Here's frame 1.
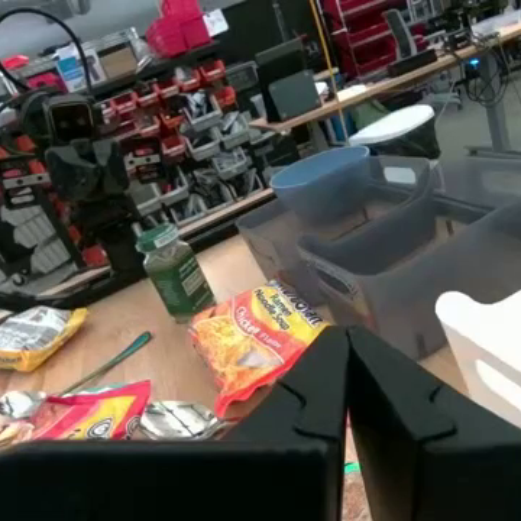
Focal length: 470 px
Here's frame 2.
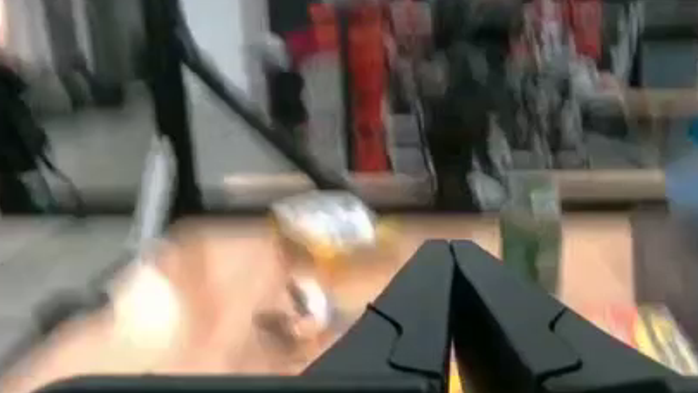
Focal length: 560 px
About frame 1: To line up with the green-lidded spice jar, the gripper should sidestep left.
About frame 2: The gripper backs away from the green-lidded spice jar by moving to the left.
